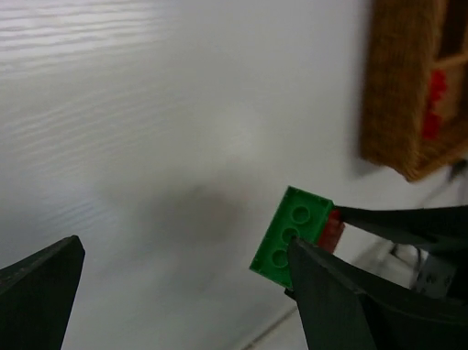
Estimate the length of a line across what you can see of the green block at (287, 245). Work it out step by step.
Physical span ≈ 6.3 cm
Edge pixels: (271, 279), (312, 194)
Span in pixels = √((312 − 271)² + (279 − 194)²) = 94 px
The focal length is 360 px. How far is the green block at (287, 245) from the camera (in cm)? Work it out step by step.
Depth = focal length × physical span / span in pixels = 360 × 6.3 / 94 = 24.1 cm
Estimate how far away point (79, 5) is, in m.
0.187
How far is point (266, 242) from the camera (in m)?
0.240
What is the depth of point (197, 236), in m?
0.295
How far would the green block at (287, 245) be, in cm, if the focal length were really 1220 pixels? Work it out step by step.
Depth = focal length × physical span / span in pixels = 1220 × 6.3 / 94 = 81.8 cm
